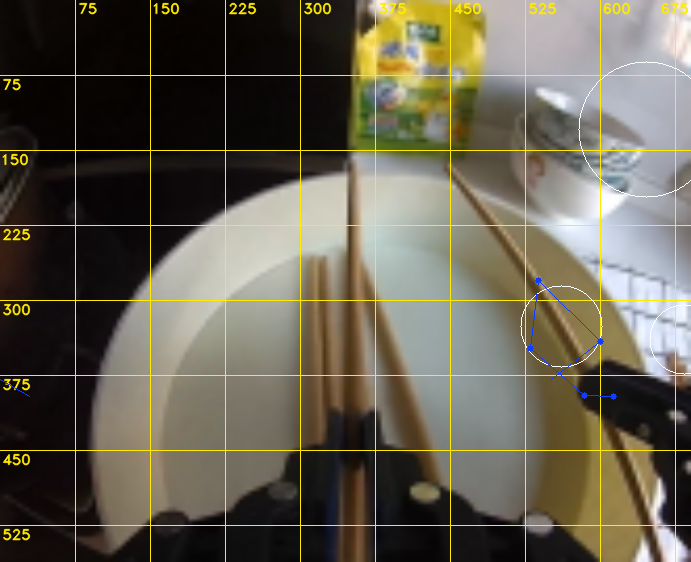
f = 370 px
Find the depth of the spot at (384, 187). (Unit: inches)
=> 9.0 inches
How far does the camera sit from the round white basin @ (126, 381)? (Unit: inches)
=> 6.0 inches
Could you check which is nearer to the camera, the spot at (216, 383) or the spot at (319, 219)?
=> the spot at (216, 383)
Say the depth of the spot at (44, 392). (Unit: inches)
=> 6.6 inches
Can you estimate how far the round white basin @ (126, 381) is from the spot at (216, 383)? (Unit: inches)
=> 2.2 inches
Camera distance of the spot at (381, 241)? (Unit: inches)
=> 10.1 inches
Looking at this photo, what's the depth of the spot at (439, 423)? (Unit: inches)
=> 7.4 inches
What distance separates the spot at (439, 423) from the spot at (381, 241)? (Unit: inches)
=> 5.1 inches
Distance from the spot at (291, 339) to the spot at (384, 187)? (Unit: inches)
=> 4.4 inches
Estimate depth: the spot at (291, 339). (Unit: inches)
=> 8.5 inches
